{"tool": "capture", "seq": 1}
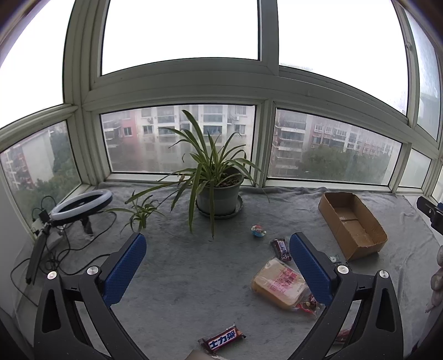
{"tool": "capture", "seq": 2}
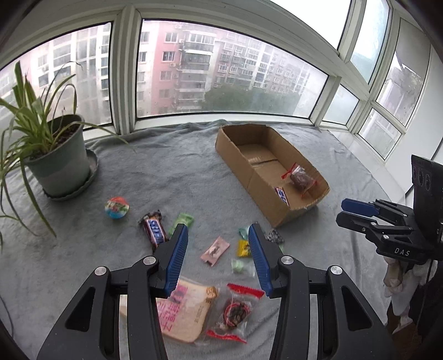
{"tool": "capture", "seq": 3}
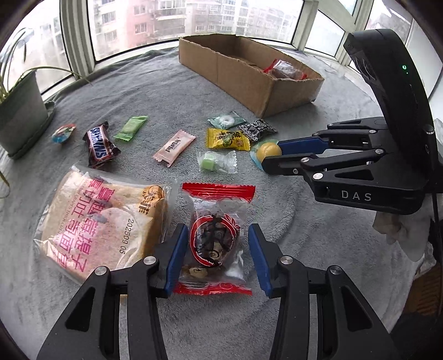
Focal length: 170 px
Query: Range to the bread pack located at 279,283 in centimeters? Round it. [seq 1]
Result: Approx. 28 cm.
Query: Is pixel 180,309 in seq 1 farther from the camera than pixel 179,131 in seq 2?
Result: No.
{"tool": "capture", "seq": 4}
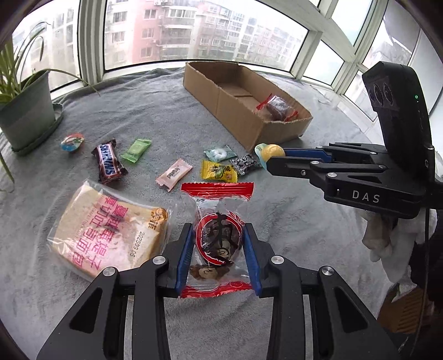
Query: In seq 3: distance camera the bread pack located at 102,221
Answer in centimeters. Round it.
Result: Approx. 9 cm.
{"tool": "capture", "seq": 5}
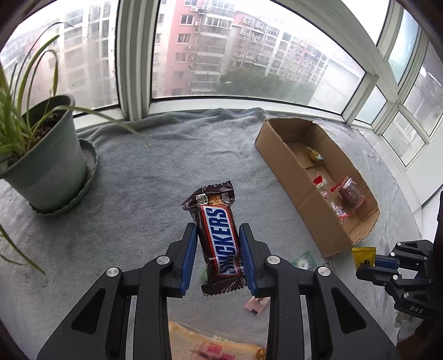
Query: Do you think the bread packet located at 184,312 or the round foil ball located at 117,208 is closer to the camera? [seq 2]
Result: The bread packet.
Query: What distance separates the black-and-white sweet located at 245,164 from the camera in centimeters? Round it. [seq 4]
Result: Approx. 24 cm.
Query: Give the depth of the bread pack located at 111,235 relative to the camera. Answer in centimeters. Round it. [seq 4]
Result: Approx. 11 cm.
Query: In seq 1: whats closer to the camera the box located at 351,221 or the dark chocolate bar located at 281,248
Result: The dark chocolate bar.
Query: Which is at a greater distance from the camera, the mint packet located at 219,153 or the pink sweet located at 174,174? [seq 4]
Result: The mint packet.
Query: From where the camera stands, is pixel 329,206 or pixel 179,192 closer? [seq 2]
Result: Pixel 179,192.
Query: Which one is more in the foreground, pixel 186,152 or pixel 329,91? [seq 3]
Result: Pixel 186,152.
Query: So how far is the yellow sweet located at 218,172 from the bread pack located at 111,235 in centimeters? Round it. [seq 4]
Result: Approx. 15 cm.
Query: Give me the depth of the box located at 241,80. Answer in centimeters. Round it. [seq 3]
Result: Approx. 20 cm.
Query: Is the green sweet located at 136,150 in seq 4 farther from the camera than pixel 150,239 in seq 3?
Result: Yes.
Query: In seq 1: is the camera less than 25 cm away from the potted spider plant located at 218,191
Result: No.
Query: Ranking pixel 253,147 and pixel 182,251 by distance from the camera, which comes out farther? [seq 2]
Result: Pixel 253,147.
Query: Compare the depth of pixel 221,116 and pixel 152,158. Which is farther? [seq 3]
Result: Pixel 221,116.
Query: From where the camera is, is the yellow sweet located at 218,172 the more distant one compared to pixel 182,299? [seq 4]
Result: Yes.
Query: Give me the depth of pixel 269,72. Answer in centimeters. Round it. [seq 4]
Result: Approx. 60 cm.
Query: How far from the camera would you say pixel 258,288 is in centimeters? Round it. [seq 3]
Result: Approx. 11 cm.
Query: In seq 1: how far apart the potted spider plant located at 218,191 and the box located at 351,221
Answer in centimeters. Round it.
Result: Approx. 49 cm.
